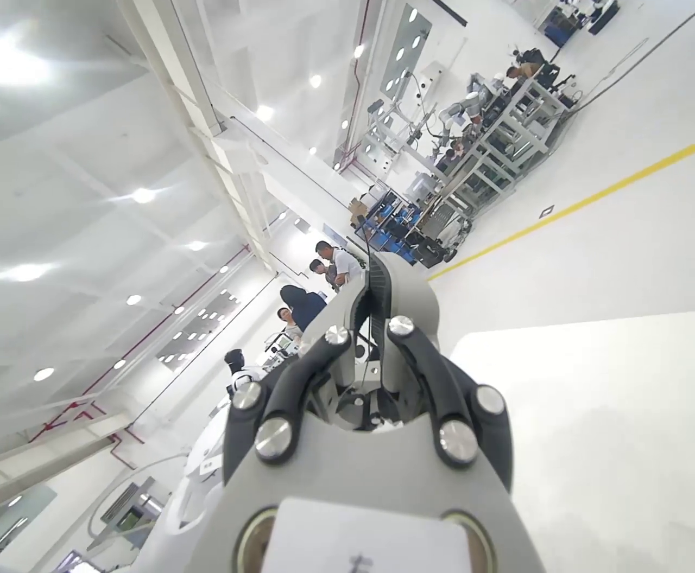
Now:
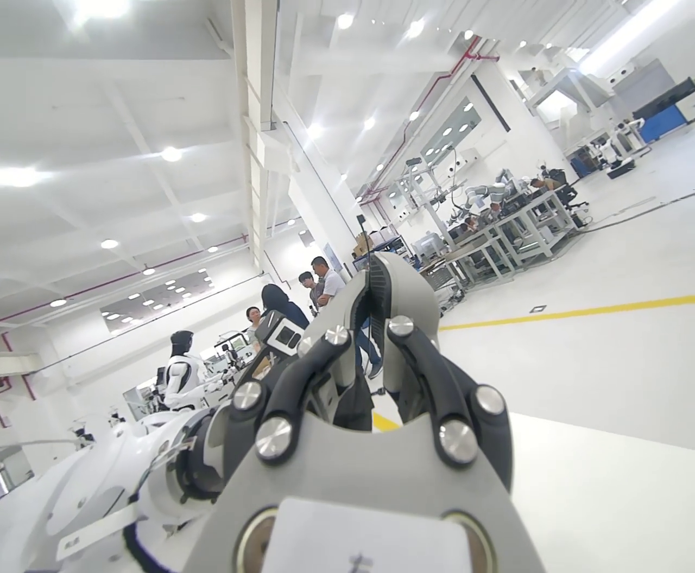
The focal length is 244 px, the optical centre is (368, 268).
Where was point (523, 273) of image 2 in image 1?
[524, 179]
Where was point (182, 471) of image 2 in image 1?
hidden
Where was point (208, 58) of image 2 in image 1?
[128, 81]
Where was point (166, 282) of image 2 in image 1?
[199, 313]
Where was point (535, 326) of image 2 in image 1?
[547, 230]
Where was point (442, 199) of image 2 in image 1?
[418, 135]
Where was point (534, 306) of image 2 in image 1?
[542, 210]
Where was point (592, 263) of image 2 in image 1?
[592, 142]
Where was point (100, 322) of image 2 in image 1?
[161, 366]
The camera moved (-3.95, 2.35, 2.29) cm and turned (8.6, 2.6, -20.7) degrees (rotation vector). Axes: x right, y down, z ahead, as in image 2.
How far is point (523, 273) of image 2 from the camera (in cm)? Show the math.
In image 1: (524, 179)
Lens distortion: small
Without the rotation = (524, 179) rotated by (-8.6, -2.6, 20.7) degrees = (519, 275)
Disparity in x = 519 - 523 = -4 px, too small to triangulate
Estimated depth ≈ 335.0 cm
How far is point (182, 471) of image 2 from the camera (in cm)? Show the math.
In image 1: hidden, so can't triangulate
Estimated depth ≈ 17.6 cm
